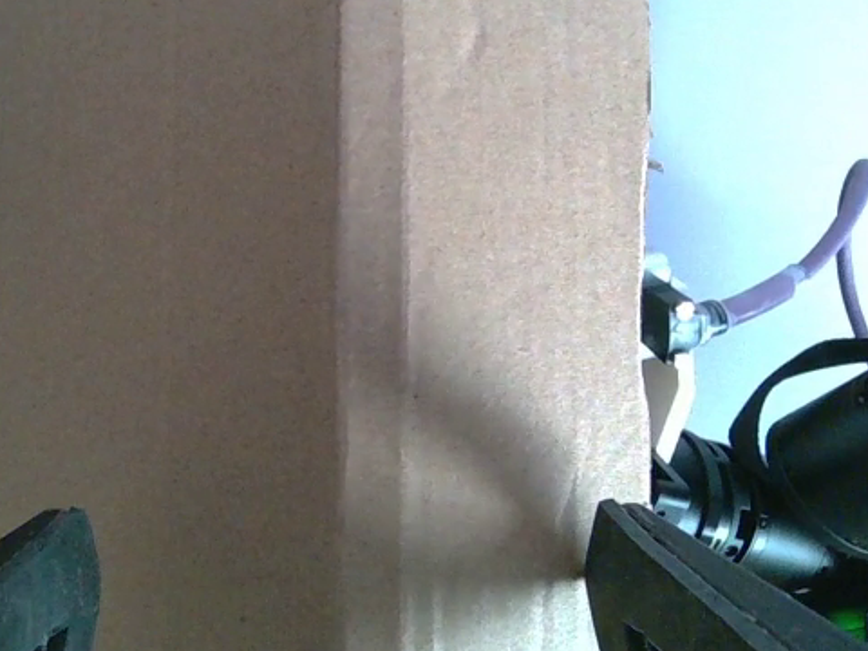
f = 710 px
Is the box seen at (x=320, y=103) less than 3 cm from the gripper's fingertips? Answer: no
